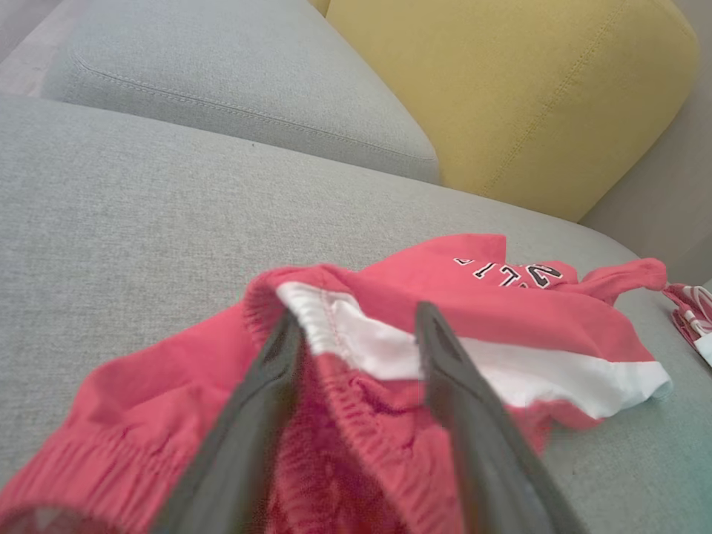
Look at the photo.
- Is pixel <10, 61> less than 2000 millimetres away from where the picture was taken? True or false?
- True
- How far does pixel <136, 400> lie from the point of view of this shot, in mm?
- 101 millimetres
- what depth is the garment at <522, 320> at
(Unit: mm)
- 158 millimetres
